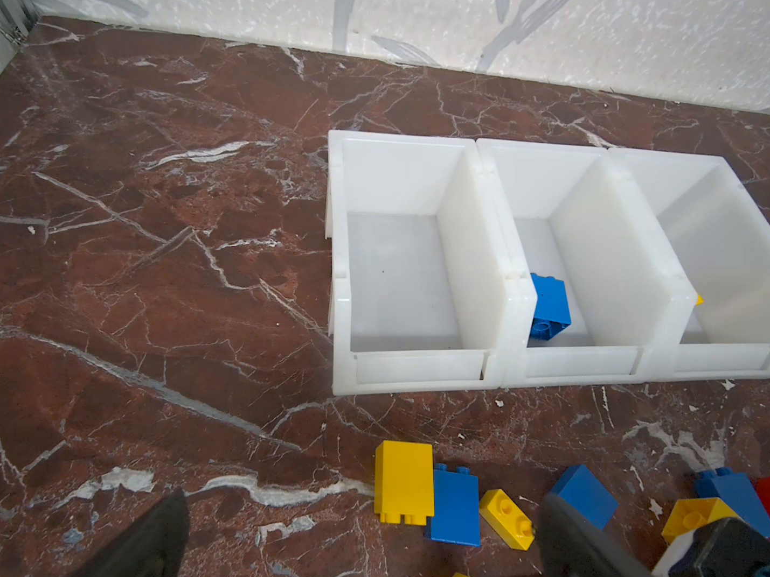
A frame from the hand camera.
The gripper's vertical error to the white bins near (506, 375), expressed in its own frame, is 6.4cm down.
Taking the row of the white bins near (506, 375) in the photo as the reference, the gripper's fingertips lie below it.
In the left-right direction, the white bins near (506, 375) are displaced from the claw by 10.3cm to the right.
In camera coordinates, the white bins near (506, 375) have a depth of 25.4cm.
